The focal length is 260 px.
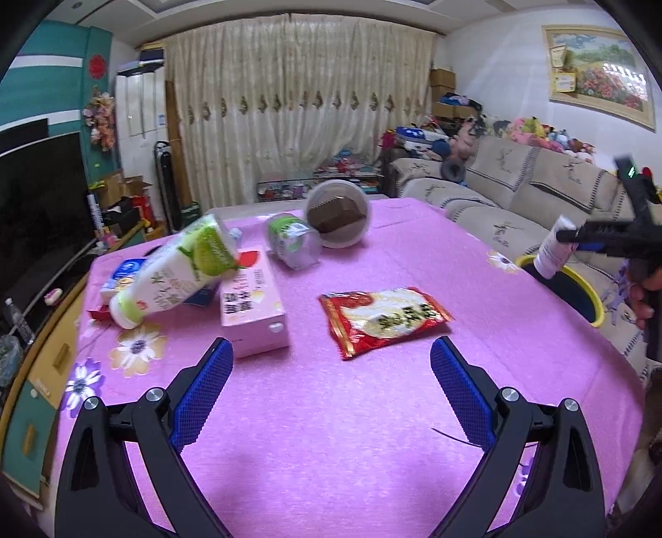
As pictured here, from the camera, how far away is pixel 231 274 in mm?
227

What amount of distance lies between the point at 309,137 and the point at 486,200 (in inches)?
75.07

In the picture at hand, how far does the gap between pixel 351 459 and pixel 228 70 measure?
9.746 ft

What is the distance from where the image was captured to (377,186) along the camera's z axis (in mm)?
2461

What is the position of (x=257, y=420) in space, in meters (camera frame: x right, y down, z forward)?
(-0.048, 0.100, 0.147)

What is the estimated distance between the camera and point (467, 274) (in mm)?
293

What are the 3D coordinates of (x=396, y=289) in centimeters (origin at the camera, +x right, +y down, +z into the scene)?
(7.1, 1.7, 25.8)

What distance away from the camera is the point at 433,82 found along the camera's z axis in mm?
2131

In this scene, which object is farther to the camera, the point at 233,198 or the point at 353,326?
the point at 233,198

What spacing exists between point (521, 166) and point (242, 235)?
197.2cm

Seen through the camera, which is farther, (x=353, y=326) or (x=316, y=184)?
(x=316, y=184)

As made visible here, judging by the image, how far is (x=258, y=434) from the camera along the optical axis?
138 mm

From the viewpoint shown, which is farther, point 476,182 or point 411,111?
point 411,111

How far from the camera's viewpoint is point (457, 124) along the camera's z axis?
1975mm

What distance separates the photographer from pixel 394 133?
7.511 feet

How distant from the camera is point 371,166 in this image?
2.580m

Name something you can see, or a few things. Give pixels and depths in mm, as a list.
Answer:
- snack packet [383,318]: 215 mm
- pink table [331,434]: 141 mm

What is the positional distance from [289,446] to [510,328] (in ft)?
0.761
